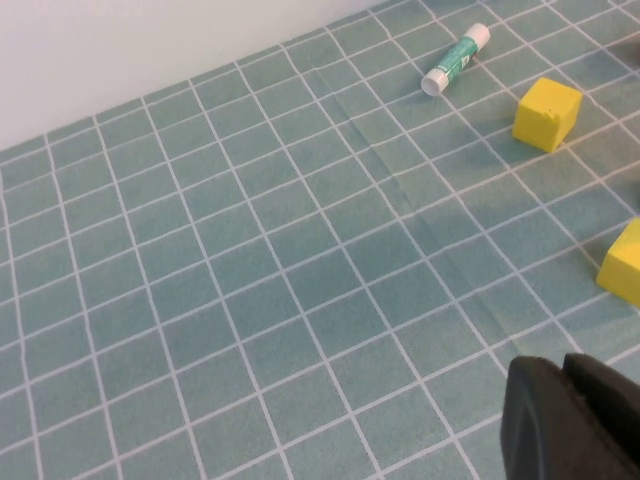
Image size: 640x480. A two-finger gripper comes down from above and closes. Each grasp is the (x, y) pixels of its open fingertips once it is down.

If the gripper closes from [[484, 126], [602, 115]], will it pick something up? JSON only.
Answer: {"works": true}

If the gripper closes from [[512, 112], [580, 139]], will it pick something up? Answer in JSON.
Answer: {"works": true}

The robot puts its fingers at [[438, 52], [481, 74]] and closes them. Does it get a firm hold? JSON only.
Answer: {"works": true}

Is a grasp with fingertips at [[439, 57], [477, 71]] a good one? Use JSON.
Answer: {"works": true}

